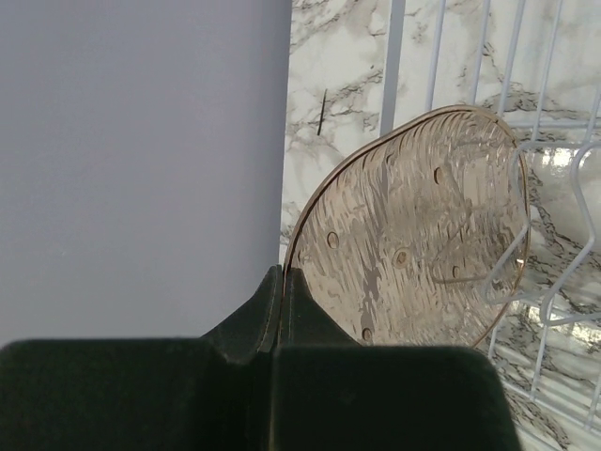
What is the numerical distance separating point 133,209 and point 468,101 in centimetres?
36.1

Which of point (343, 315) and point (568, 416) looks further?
point (568, 416)

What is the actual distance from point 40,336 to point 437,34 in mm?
492

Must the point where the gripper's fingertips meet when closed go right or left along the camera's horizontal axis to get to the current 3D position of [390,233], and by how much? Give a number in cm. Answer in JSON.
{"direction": "right", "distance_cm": 4.5}

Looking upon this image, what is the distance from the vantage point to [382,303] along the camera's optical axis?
172mm

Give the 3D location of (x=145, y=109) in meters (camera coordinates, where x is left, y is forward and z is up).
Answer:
(0.175, 0.404, 0.133)

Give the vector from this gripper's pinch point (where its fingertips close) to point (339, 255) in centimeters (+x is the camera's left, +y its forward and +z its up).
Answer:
(-2.2, 0.5, 0.8)

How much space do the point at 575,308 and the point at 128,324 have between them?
0.456m

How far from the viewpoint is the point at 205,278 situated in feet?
1.641

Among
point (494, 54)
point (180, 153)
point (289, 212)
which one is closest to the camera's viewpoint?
point (494, 54)

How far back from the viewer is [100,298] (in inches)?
16.82

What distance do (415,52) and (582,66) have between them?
126 mm

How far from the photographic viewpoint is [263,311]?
9.6 cm

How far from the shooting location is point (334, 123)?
39.2cm

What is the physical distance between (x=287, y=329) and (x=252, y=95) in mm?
438

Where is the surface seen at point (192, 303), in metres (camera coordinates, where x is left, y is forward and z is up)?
(0.151, 0.499, -0.100)

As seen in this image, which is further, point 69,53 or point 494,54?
point 69,53

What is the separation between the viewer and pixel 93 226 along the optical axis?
40.4 cm

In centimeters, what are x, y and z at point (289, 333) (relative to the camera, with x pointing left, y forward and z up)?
(0.3, 8.1, -2.3)

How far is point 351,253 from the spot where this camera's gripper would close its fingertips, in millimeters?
30

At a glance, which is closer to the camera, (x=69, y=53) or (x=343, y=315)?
(x=343, y=315)

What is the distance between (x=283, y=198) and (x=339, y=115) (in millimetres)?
146

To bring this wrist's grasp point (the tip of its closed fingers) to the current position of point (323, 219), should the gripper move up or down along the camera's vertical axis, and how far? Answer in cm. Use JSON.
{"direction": "up", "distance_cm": 2.3}

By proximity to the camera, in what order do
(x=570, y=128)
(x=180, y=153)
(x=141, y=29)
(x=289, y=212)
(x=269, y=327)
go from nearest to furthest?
(x=269, y=327) < (x=570, y=128) < (x=141, y=29) < (x=180, y=153) < (x=289, y=212)

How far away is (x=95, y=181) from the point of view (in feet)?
1.293

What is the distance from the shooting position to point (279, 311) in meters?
0.097

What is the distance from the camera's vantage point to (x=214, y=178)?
18.56 inches
